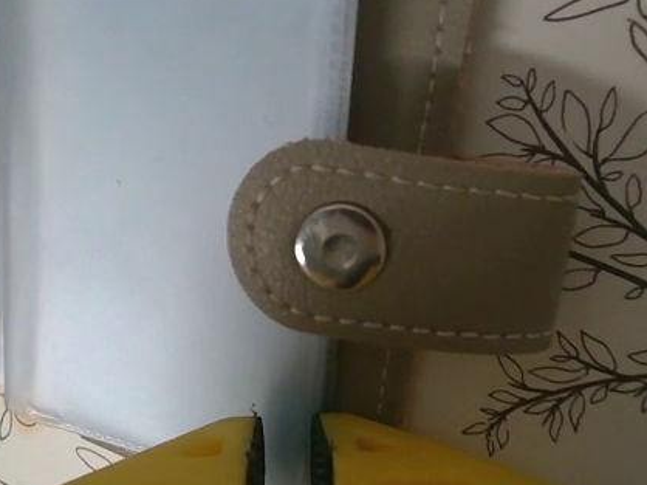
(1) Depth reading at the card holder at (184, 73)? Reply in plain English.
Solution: From the look of it, the card holder at (184, 73) is 7.9 cm from the camera.
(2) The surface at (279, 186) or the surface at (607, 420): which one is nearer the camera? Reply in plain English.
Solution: For the surface at (279, 186) versus the surface at (607, 420), closer to the camera is the surface at (279, 186).
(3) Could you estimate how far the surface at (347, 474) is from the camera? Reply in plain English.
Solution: The distance between the lens and the surface at (347, 474) is 7.2 cm.
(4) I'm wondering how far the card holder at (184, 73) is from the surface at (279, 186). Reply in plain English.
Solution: The straight-line distance between the surface at (279, 186) and the card holder at (184, 73) is 2.7 cm.
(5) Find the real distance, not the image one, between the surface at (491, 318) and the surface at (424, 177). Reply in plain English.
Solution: The surface at (424, 177) lies at a distance from the surface at (491, 318) of about 1.9 cm.
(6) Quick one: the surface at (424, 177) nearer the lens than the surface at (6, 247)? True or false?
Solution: True
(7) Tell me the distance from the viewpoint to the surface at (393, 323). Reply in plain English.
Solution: The surface at (393, 323) sits 6.9 cm from the camera.
